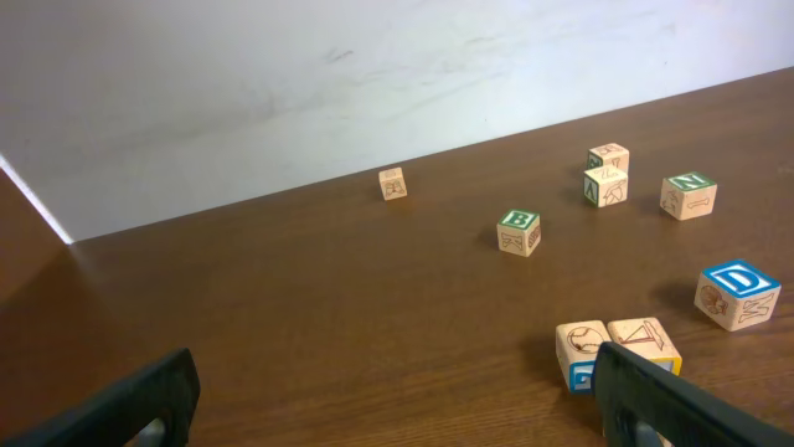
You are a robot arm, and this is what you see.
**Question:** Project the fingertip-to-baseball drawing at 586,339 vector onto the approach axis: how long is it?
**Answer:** Around 124 millimeters to go.

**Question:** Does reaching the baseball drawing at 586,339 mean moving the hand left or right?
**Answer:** From what I can see, right.

